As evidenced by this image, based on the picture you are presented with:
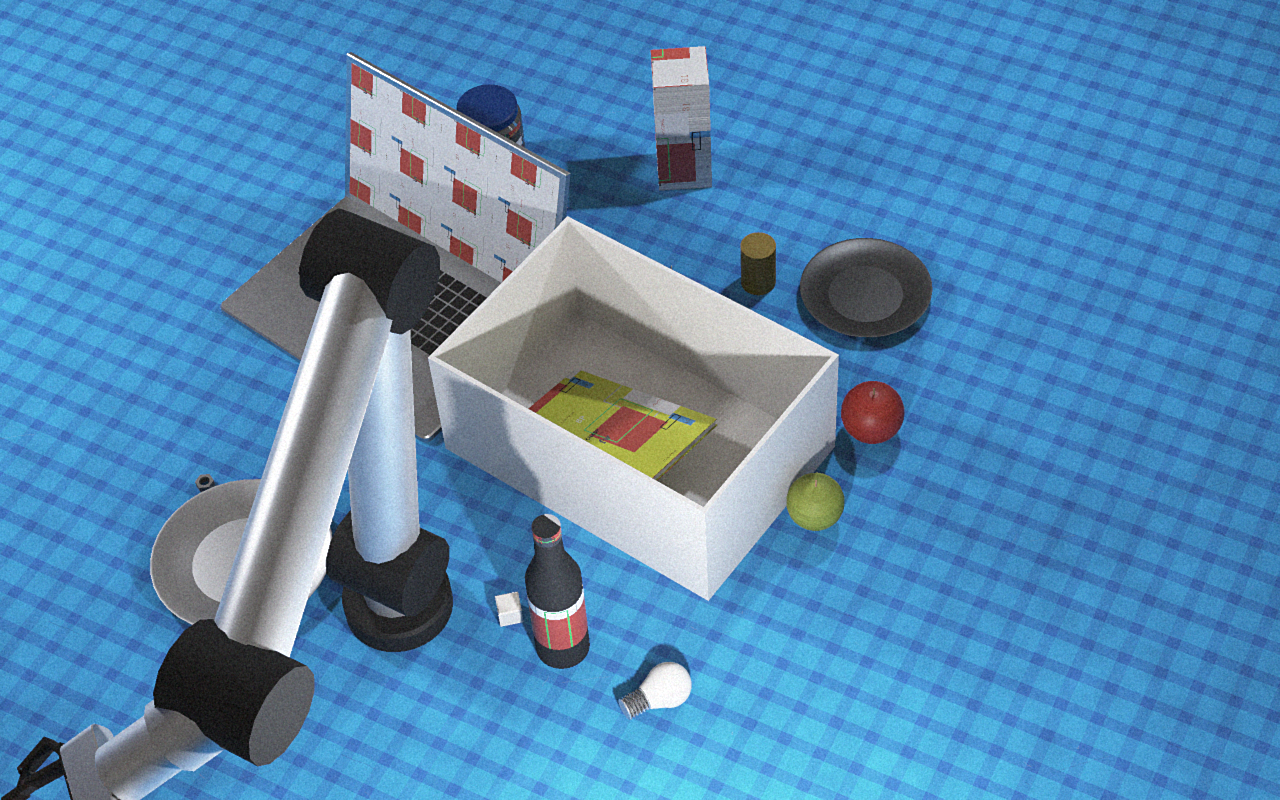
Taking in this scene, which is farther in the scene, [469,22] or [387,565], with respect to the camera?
[469,22]

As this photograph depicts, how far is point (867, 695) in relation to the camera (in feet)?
7.635

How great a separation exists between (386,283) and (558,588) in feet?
1.367

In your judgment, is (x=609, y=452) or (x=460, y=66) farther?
(x=460, y=66)

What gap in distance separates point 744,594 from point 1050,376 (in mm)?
480

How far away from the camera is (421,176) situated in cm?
268.9

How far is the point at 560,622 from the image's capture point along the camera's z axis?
90.21 inches

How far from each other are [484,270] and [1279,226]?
1.001 meters

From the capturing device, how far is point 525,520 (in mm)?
2490

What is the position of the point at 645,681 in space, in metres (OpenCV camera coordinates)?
(0.006, 0.301, 2.308)

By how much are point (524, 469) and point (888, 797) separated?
560mm

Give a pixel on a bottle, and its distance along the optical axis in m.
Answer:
(556, 598), 2.256 m

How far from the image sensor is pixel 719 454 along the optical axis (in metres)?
2.532

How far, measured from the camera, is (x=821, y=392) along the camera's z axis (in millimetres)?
2410

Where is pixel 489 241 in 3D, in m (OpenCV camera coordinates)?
(-0.186, -0.196, 2.666)

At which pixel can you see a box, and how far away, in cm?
(682, 117), 270.1 cm

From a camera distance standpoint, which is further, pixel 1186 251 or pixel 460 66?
pixel 460 66

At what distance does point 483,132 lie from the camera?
2576mm

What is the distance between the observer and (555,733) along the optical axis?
231.6cm
